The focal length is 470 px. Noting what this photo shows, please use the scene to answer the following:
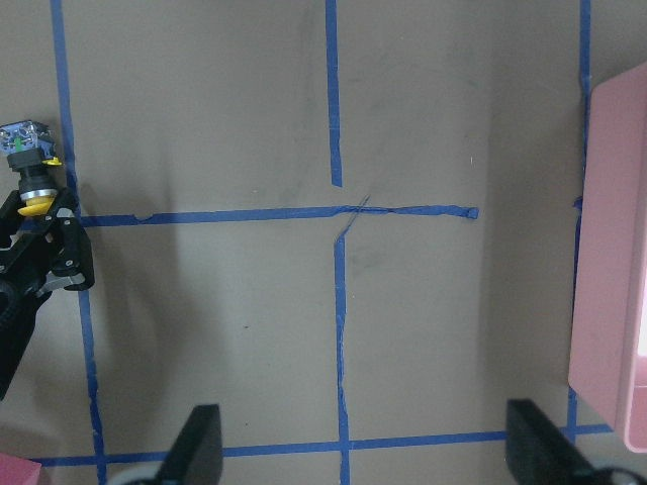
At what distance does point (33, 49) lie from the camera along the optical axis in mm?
415

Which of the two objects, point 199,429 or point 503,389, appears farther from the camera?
point 503,389

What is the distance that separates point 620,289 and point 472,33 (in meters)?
0.259

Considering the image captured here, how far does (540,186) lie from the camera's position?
44.7cm

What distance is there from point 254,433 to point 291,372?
0.072 meters

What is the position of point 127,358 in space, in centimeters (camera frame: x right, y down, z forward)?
(-18.8, 10.9, 44.8)

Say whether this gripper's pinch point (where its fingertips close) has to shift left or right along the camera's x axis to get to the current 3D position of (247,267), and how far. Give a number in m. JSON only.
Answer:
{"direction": "left", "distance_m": 0.086}

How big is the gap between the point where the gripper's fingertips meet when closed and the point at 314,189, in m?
0.299

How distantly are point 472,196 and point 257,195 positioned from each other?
0.667 feet

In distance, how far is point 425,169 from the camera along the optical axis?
0.441 metres

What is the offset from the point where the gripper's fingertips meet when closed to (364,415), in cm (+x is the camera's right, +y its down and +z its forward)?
(2.7, 11.2, 30.4)

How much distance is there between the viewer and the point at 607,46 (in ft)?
1.428

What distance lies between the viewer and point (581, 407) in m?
0.473

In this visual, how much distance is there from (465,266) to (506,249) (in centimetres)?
4.3

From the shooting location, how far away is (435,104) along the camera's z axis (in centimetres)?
43.5

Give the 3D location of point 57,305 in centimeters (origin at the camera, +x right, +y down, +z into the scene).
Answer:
(-25.2, 5.8, 44.0)

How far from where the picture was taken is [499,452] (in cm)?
47.4

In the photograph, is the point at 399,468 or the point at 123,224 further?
the point at 399,468

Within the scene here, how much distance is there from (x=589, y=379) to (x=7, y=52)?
604 millimetres

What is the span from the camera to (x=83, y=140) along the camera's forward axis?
426 mm

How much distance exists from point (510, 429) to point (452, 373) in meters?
0.336

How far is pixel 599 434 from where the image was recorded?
47.8 cm

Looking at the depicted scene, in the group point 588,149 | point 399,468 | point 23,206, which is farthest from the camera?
point 399,468

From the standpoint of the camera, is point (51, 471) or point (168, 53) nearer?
point (168, 53)

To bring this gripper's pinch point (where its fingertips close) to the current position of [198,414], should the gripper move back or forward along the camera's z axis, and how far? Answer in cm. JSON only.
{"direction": "back", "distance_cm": 2.2}

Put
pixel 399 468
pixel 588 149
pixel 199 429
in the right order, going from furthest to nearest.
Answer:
pixel 399 468 → pixel 588 149 → pixel 199 429

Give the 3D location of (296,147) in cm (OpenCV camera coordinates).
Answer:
(-2.6, -9.0, 43.4)
